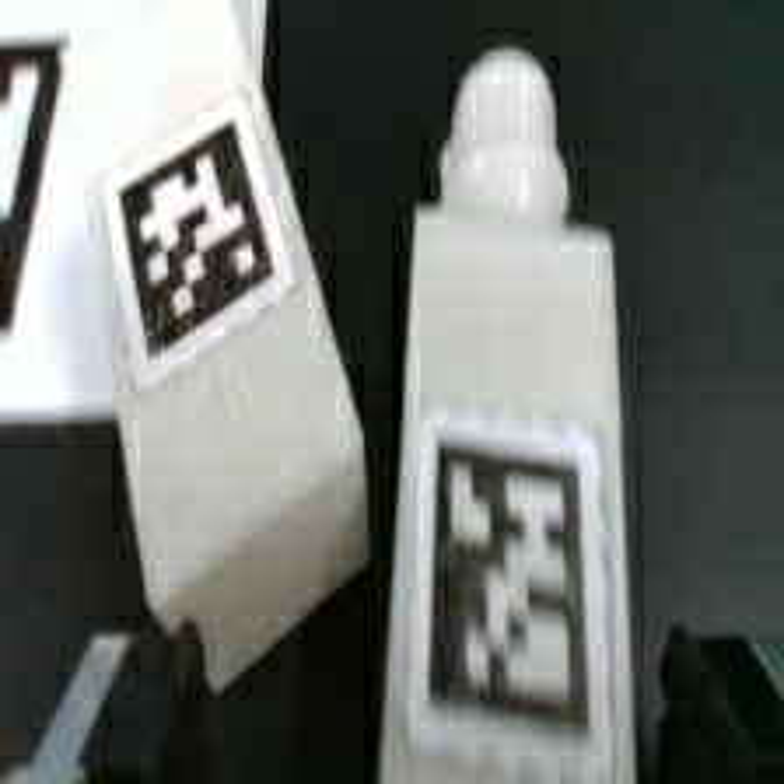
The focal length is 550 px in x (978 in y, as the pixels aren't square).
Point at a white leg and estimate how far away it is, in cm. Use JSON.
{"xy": [509, 421], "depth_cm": 7.6}
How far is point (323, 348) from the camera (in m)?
0.087
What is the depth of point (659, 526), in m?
0.104
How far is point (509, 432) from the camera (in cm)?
7.6
